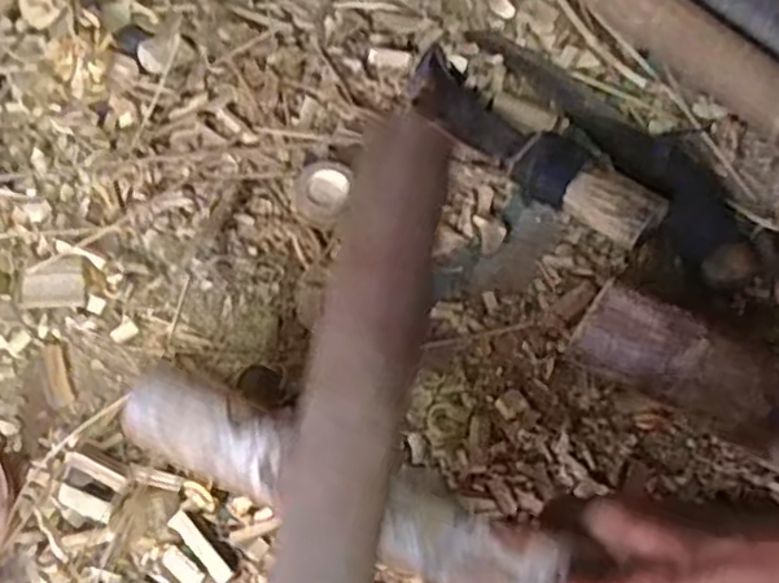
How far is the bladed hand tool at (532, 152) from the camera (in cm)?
61.8
